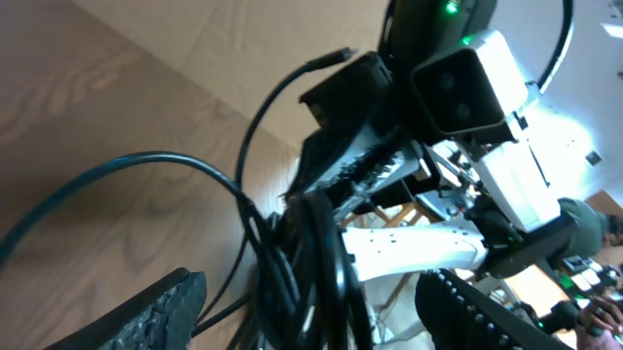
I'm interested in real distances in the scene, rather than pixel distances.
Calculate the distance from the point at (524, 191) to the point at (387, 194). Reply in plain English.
Straight-line distance, the point at (524, 191) to the point at (387, 194): 0.222 meters.

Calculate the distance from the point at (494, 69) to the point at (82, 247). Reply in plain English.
Straight-line distance, the point at (494, 69) to the point at (82, 247): 0.447 meters.

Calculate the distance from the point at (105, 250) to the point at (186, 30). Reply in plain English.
Straight-line distance, the point at (105, 250) to the point at (186, 30): 0.602 meters.

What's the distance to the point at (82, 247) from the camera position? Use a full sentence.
From where the picture was taken, the point at (82, 247) is about 0.374 meters away.

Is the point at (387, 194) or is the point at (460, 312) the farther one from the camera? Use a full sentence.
Seen from the camera, of the point at (387, 194) and the point at (460, 312) the further one is the point at (387, 194).

